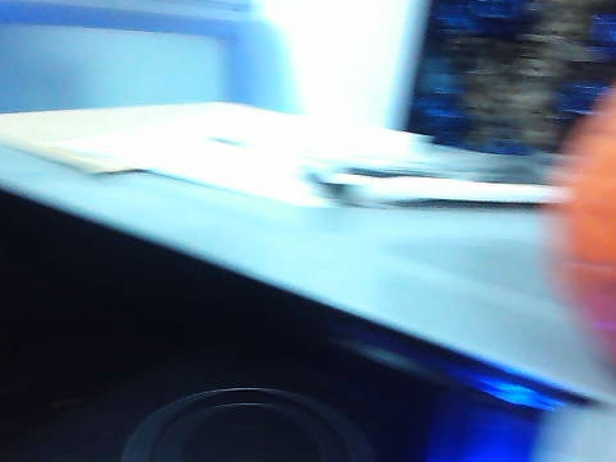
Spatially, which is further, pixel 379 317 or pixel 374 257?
pixel 374 257

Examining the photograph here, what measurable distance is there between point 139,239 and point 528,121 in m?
0.451

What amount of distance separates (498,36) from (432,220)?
1.334 ft

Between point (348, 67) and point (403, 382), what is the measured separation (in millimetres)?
683

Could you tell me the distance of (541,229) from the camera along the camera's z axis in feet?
0.788

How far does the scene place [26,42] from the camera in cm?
54.9

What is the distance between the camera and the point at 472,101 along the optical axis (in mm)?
580

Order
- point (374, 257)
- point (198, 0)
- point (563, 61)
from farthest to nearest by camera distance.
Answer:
point (198, 0), point (563, 61), point (374, 257)

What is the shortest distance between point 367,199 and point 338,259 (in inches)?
2.58

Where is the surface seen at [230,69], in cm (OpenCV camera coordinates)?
(-10.5, -21.8, 79.6)

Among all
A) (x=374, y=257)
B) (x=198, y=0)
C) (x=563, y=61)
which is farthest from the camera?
(x=198, y=0)

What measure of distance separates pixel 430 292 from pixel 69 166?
0.574ft

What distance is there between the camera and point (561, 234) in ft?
0.408

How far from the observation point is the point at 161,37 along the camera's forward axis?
2.243 feet

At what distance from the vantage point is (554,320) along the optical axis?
15.8 centimetres

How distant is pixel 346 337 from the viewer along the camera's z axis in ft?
0.523

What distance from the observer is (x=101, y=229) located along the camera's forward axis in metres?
0.203

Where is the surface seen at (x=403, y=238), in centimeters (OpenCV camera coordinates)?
(3.5, 0.3, 21.2)

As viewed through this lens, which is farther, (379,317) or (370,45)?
(370,45)

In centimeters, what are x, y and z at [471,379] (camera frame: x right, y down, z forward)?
(4.0, 3.7, 14.2)

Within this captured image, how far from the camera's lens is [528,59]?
560mm

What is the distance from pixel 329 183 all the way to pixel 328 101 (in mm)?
586

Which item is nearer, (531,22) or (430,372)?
(430,372)
